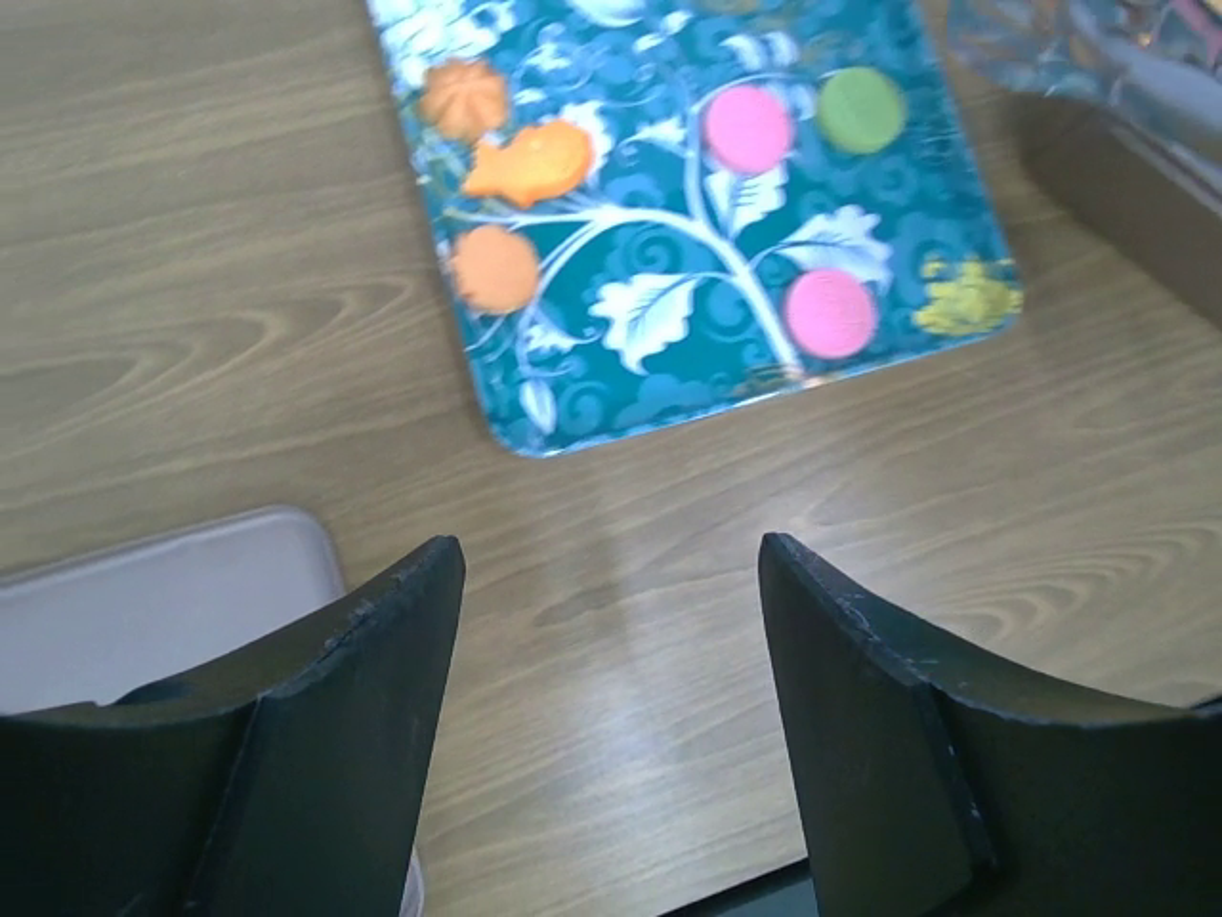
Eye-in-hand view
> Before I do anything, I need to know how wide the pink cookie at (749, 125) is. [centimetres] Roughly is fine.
4 cm
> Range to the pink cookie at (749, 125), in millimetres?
365 mm
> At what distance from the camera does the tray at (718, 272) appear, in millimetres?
354 mm
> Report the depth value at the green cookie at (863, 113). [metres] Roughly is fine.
0.37 m
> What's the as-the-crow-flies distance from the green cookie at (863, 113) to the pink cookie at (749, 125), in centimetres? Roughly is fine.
6 cm
